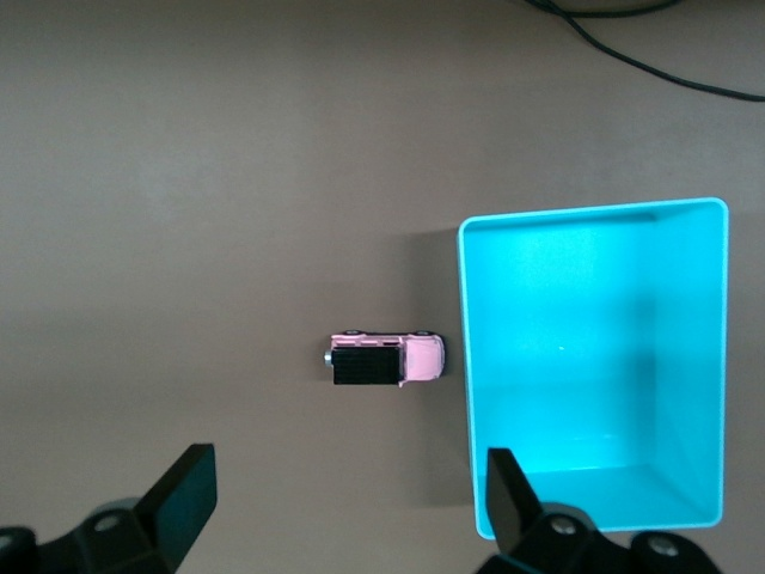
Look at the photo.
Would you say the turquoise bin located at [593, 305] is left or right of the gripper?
Right
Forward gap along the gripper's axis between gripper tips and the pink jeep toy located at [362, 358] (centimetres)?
33.0 cm
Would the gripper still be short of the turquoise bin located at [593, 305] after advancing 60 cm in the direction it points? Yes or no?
No
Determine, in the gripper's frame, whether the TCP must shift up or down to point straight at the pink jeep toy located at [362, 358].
Down
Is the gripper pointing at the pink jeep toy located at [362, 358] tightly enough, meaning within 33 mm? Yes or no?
No
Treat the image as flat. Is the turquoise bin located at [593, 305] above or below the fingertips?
Above
